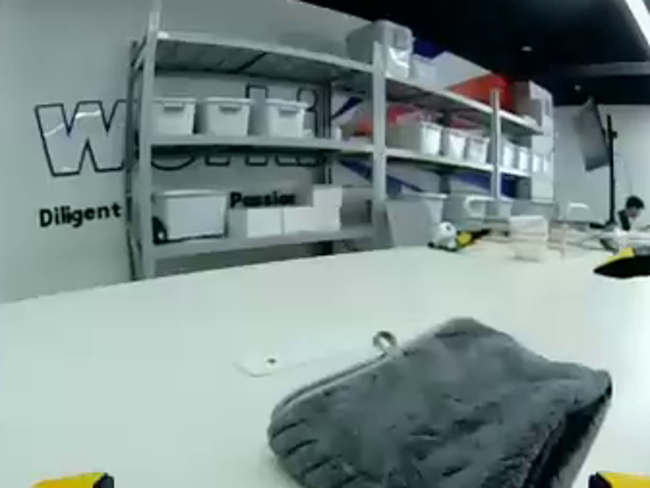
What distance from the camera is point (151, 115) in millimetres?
1999

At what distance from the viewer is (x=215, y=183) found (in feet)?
8.949

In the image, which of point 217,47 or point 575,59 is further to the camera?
point 575,59

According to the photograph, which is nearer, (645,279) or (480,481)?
(480,481)

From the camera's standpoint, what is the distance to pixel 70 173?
213.4 centimetres

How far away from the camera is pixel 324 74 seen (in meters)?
2.774

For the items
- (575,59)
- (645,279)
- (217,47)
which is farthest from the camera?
(575,59)

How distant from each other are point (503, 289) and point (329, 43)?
10.041 ft

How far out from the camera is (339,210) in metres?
2.856

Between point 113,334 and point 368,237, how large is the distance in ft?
8.212

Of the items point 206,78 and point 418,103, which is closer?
point 206,78

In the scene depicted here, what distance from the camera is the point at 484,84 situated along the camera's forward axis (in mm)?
4534

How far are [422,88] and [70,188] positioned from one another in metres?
2.584

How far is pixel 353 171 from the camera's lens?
3352 millimetres

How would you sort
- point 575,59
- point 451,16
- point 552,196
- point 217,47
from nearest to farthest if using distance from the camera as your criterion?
point 217,47
point 451,16
point 575,59
point 552,196

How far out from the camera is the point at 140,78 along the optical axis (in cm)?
226.0

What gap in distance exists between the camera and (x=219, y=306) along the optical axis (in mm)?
645

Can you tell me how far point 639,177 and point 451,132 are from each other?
361.1 centimetres

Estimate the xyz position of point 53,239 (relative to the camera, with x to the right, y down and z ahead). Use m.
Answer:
(-1.639, -0.087, 2.088)

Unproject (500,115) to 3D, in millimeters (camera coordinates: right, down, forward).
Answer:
(1684, -1314, 3650)

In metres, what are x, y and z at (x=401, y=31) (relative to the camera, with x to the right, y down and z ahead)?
(0.553, -1.649, 2.827)

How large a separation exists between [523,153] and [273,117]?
291.5 centimetres

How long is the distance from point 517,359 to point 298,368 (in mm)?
213
